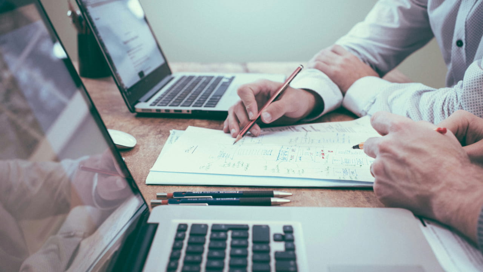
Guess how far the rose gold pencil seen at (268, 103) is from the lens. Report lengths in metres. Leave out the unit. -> 0.502
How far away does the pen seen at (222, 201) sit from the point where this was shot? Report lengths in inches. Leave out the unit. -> 13.6
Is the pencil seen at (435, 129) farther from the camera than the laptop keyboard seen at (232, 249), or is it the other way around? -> pencil
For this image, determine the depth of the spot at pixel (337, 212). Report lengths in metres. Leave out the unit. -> 0.319
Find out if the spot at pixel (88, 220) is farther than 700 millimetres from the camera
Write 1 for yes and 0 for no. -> 0
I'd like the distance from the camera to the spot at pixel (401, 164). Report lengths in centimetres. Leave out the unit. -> 34.5
